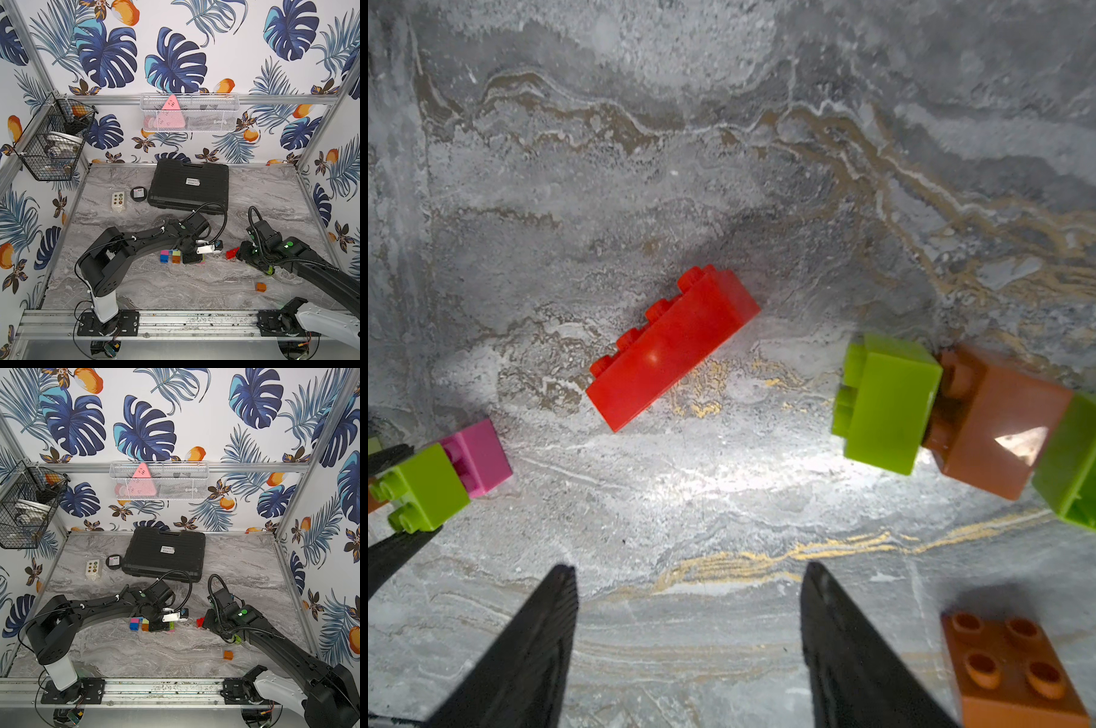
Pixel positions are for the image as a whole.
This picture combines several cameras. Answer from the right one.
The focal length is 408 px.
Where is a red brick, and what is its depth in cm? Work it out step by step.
Location: (671, 346)
Edges: (647, 321), (690, 372)
Apparent size = √((690 - 647)² + (372 - 321)²) = 67 px
Actual size ≈ 2.2 cm
Depth = focal length · actual size / apparent size = 408 · 2.2 / 67 = 13.4 cm
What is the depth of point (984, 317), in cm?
13.2
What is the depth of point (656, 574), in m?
0.199
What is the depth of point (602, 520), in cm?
20.4
